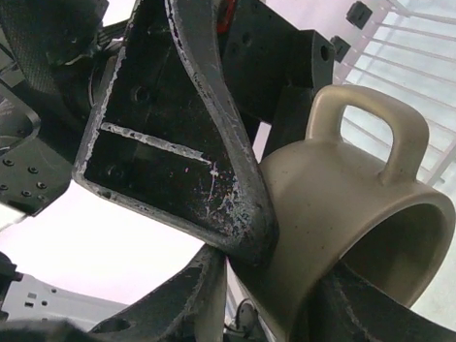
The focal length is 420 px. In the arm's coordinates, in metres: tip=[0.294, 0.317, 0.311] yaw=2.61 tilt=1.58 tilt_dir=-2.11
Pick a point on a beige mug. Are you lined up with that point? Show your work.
Beige mug: pixel (362, 216)
Spot straight below the gripper: (268, 242)
Error right in the image ~ 0.046 m
Error up in the image ~ -0.018 m, ignoring height (the point only appears above the landing spot because of the viewpoint)
Image right, in the arm's axes = (cos(yaw), sin(yaw)) = (cos(2.61), sin(2.61)) = (-0.862, 0.507)
Image up, in the arm's axes = (-sin(yaw), cos(yaw)) = (-0.507, -0.862)
Move = error right * image right + error up * image up = 0.046 * (-0.862, 0.507) + (-0.018) * (-0.507, -0.862) = (-0.031, 0.039) m
Target = tip + move = (0.294, 0.317) + (-0.031, 0.039) = (0.263, 0.356) m
Distance to move = sqrt((-0.031)**2 + 0.039**2) = 0.050 m
Lined up (within 0.02 m)? 0.050 >= 0.02, so no
